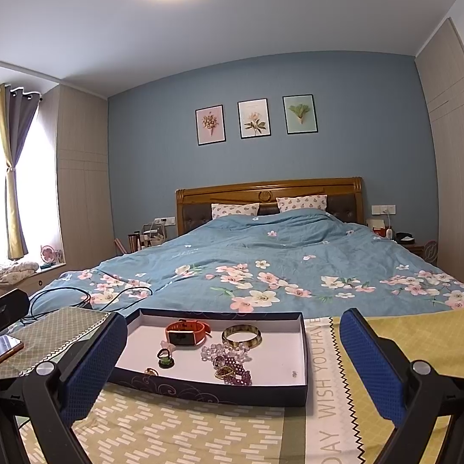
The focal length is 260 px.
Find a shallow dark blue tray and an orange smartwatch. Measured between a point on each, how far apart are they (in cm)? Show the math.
Shallow dark blue tray: at (212, 392), depth ≈ 24.9 cm
Orange smartwatch: at (186, 333), depth ≈ 37.7 cm
Offset in the image plane ≈ 5.3 cm
Depth offset = 37.7 − 24.9 = 12.8 cm
Distance = √(offset in the image plane² + depth offset²) = √(5.3² + 12.8²) = 13.9 cm
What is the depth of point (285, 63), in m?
2.186
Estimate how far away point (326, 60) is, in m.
2.066
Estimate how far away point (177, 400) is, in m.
0.258
